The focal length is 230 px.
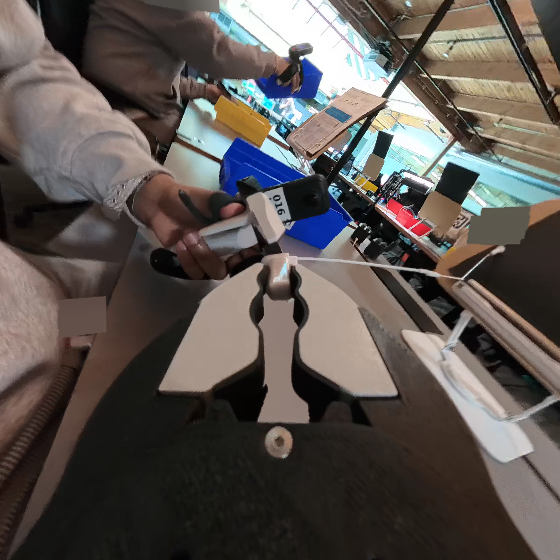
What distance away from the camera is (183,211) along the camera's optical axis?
234 millimetres

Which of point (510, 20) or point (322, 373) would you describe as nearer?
point (322, 373)

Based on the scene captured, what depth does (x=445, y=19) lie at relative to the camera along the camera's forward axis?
3.771m

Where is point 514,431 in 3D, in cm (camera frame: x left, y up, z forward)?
(-39.9, -25.7, 40.0)

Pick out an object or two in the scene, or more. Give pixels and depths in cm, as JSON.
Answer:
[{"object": "white plug", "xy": [276, 281], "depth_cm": 12.6}, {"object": "table", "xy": [152, 303], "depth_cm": 23.8}]

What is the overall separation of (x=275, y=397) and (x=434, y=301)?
3.493m

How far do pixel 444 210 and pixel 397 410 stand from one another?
225.5 cm

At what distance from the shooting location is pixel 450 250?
1.438 ft

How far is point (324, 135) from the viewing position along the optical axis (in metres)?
1.185

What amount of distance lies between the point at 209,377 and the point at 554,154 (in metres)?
7.741

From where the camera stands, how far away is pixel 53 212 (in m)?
1.137

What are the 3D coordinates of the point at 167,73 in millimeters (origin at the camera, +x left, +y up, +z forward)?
(400, 735, 837)

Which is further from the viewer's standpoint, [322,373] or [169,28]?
[169,28]

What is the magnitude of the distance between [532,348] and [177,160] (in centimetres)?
71.4

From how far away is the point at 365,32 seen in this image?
4.689 metres

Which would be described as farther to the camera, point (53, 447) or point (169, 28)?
point (169, 28)

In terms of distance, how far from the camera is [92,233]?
85.5 cm

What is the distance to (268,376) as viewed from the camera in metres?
0.244
